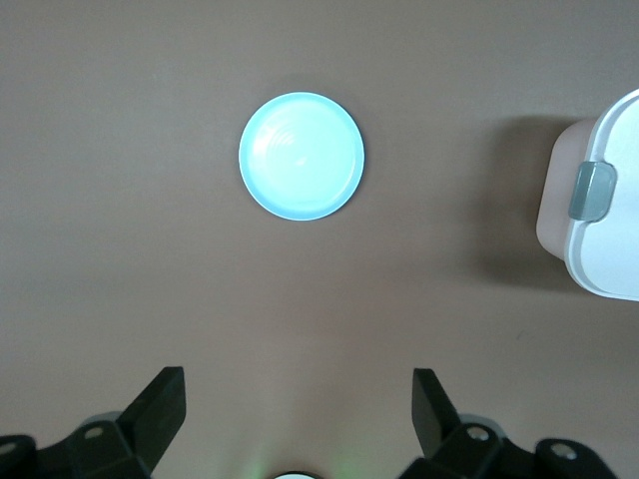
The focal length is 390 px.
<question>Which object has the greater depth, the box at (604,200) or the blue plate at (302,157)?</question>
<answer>The blue plate</answer>
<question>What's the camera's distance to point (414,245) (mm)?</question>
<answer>Approximately 603 mm</answer>
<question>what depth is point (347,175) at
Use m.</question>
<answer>Approximately 0.580 m</answer>
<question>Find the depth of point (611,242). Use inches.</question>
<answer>Approximately 17.0 in</answer>
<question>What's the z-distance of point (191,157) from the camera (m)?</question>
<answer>Approximately 0.596 m</answer>
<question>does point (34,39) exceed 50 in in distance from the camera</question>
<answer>No</answer>
